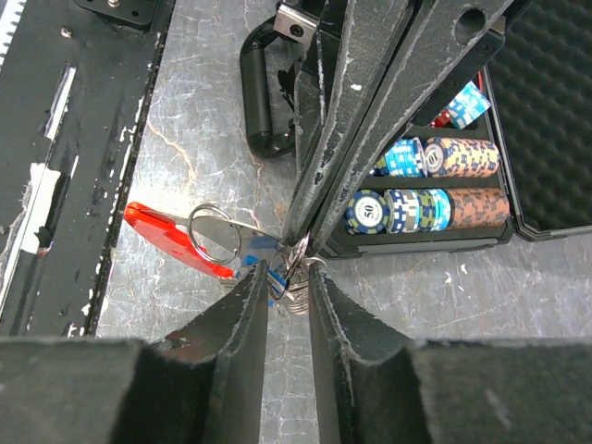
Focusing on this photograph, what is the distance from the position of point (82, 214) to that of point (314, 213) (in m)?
0.271

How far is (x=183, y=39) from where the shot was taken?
393 mm

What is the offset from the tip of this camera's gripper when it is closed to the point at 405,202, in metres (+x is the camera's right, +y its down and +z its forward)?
(0.098, -0.034, 0.198)

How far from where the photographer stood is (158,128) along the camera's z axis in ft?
1.197

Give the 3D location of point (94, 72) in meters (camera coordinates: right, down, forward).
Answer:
(-0.181, -0.134, 0.355)

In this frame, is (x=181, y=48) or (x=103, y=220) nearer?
(x=103, y=220)

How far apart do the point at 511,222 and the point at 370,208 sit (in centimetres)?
16.1

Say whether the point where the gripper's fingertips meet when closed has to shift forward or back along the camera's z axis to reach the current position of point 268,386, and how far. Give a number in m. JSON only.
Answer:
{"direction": "forward", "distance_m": 0.194}

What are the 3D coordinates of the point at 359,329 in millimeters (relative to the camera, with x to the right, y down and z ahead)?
(13, 23, 84)

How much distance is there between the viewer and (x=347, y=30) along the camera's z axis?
0.113 metres

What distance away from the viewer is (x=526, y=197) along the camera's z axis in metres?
0.418

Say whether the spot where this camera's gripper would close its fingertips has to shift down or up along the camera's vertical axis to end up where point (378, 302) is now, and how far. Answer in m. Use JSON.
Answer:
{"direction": "down", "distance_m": 0.062}

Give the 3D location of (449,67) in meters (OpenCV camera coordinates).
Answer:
(0.043, -0.044, 0.114)

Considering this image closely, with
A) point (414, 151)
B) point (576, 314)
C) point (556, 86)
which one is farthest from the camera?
point (576, 314)

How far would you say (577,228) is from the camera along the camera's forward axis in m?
0.386

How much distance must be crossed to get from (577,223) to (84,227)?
1.516 ft

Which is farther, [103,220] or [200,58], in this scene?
[200,58]

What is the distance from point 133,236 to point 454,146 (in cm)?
30.3

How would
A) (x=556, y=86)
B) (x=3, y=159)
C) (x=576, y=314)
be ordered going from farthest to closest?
(x=576, y=314)
(x=556, y=86)
(x=3, y=159)

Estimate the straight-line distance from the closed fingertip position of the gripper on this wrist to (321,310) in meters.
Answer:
0.053

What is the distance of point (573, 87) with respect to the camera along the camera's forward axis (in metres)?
0.424

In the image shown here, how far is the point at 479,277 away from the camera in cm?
44.0

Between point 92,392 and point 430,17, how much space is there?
116 millimetres

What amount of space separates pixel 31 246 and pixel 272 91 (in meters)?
0.251

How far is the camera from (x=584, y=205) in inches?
15.86

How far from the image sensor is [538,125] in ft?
1.403
